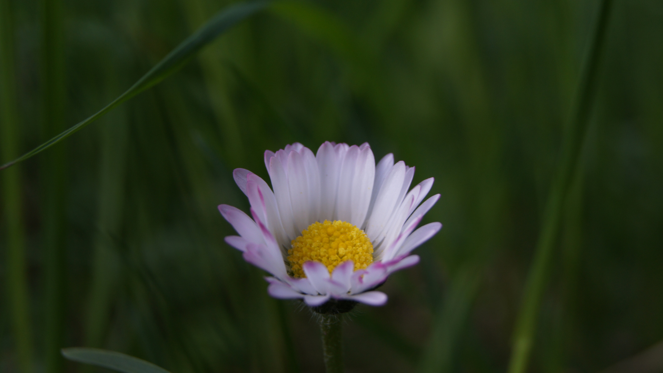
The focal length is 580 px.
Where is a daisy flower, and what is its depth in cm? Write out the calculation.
Pixel: (330, 223)
Edges: (233, 225), (437, 223)
Size in pixels = sqrt((437 - 233)^2 + (225 - 223)^2) = 204 px
Actual size: about 2.0 cm
Depth = focal length * actual size / size in pixels = 580 * 2.0 / 204 = 5.7 cm
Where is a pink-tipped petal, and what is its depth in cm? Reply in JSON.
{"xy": [298, 191], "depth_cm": 5.7}
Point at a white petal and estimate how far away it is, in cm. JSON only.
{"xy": [282, 195], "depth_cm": 5.6}
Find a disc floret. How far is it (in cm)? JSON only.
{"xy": [330, 247], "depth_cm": 5.4}
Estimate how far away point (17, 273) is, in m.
0.072
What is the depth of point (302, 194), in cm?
5.8
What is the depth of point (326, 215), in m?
0.061
